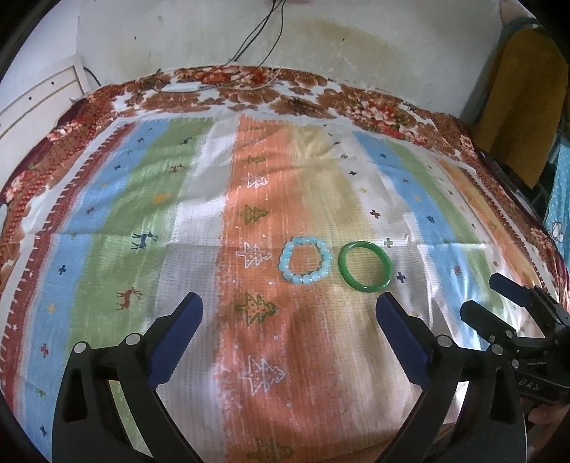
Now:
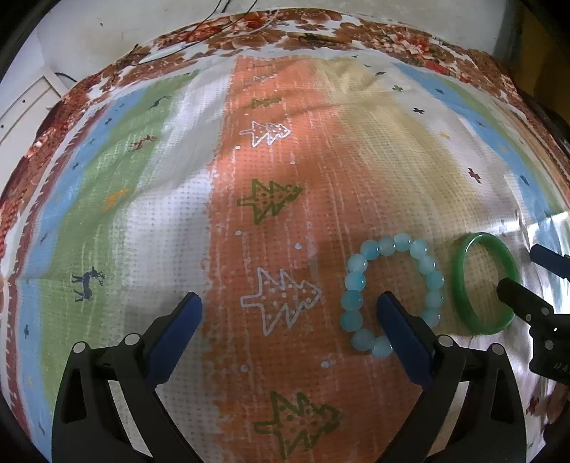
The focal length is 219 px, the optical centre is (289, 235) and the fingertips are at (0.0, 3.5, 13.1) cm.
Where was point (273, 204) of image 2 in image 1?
[254, 217]
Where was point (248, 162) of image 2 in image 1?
[244, 195]
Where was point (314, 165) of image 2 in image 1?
[276, 201]
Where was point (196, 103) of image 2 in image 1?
[213, 149]
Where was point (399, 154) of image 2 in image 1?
[324, 200]
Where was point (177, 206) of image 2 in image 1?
[207, 210]
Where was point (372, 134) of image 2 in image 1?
[313, 187]
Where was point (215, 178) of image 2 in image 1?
[227, 200]
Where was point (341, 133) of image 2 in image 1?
[295, 185]
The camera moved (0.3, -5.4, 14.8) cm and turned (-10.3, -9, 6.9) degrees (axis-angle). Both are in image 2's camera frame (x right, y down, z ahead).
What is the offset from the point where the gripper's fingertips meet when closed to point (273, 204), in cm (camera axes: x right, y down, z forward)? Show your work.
Same point in image 1: (254, 217)
Lens distortion: small
Corrected for the turn = (254, 217) rotated by (10.3, 9, -6.9) degrees = (284, 179)
Shift in y = 179 - 204 = -25 px
Pixels from centre = 179 - 235 = -56 px
Depth = (focal length * move down - pixels from centre * move ahead) / shift = (219 * (-5.4) - (-56) * 14.8) / (-25) = (-1182.6 - (-828.8)) / (-25) = -353.8 / (-25) = 14.2 cm
Right of the camera = (x - centre x) * depth / focal length = (273 - 289) * 14.2 / 219 = -1.0 cm
Down from the camera = (y - centre y) * depth / focal length = (204 - 235) * 14.2 / 219 = -2.0 cm
Offset = (right, down, depth) - fingertips = (-1.0, -2.0, 14.2) - (0.0, 3.5, 13.1) = (-1.0, -5.5, 1.1) cm
Would closing now pinch that exact spot? no
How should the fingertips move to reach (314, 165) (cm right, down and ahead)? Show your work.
Same point in image 1: (276, 201)
Lens distortion: small
Corrected for the turn = (276, 201) rotated by (10.3, 9, -6.9) degrees = (304, 159)
Shift in x = 304 - 314 = -10 px
Pixels from centre = 304 - 289 = 15 px
Depth = (focal length * move right - pixels from centre * move ahead) / shift = (219 * 0.3 - 15 * 14.8) / (-10) = (65.7 - 222) / (-10) = -156.3 / (-10) = 15.6 cm
Right of the camera ~ 1.9 cm
Down from the camera ~ -5.2 cm
Offset = (right, down, depth) - fingertips = (1.9, -5.2, 15.6) - (0.0, 3.5, 13.1) = (1.9, -8.7, 2.5) cm
Would closing now pinch that exact spot? no
